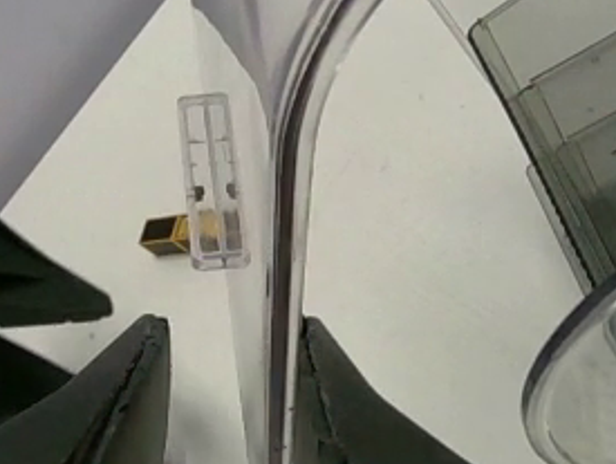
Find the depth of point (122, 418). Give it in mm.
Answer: Around 98 mm.
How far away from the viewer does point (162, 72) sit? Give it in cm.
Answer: Around 82.8 cm.
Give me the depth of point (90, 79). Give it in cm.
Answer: Around 91.8 cm.
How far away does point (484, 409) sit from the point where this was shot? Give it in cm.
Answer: Around 47.5 cm.
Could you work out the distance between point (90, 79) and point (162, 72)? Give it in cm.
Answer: Around 12.9 cm.
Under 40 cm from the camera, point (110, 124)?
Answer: No.
